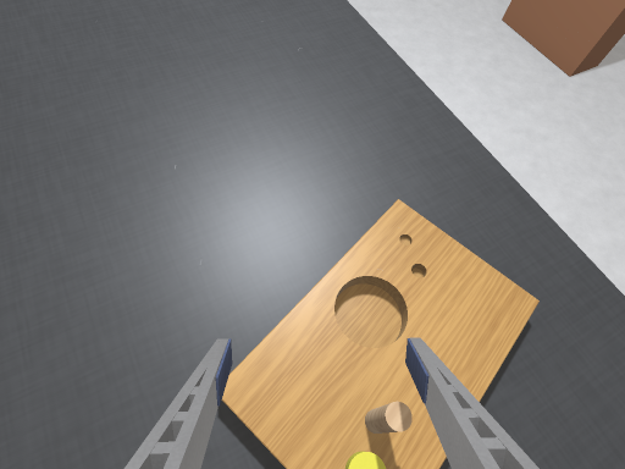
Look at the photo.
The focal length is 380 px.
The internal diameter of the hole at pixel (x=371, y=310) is 40 mm.
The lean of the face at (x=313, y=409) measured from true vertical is 90°.
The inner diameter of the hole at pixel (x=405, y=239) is 8 mm.
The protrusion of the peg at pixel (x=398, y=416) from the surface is 40 mm.
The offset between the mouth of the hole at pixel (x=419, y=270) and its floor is 6 mm.
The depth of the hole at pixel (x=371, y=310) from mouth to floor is 12 mm.
